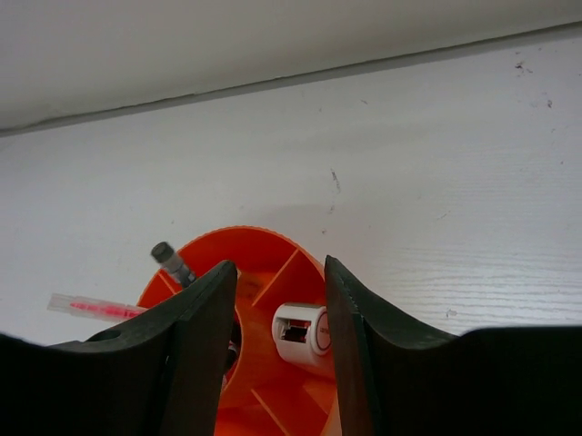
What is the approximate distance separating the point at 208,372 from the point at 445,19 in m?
0.348

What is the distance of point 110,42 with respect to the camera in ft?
1.357

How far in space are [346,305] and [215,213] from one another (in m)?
0.292

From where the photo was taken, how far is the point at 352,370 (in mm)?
70

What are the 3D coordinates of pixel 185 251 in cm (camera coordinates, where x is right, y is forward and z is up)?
(-7.2, 24.4, -2.1)

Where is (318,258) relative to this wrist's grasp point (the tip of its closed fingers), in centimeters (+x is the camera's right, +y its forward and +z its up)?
(2.7, 15.5, -1.3)

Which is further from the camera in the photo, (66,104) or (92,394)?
(66,104)

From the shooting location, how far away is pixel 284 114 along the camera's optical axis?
384 mm

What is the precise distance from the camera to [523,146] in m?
0.270

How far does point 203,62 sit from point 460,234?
1.116 feet

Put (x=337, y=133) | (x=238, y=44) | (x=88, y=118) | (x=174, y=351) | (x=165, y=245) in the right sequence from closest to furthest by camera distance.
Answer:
(x=174, y=351) < (x=165, y=245) < (x=337, y=133) < (x=238, y=44) < (x=88, y=118)

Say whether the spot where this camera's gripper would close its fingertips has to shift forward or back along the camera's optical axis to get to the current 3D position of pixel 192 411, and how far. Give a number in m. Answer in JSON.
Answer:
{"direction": "back", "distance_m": 0.071}

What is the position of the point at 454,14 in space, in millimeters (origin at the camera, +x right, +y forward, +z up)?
(140, 309, 179)

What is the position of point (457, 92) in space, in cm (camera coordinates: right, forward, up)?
(14.4, 31.1, 11.2)

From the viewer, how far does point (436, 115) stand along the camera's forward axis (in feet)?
1.016

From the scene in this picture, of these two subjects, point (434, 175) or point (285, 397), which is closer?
point (285, 397)

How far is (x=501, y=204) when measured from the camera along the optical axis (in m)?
0.261

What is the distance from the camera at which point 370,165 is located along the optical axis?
31.7 centimetres

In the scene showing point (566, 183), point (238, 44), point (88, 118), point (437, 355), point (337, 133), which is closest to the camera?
point (437, 355)

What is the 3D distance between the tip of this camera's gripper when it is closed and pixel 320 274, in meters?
0.056

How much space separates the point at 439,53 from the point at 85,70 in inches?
17.19

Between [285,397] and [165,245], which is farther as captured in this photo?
[285,397]

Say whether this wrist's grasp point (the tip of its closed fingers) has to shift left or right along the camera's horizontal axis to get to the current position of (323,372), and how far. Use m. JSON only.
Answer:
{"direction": "right", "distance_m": 0.022}

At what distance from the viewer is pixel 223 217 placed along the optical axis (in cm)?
36.2

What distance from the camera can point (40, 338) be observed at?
403mm

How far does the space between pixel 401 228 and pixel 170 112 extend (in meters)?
0.341

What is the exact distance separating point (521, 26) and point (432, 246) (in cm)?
21.2
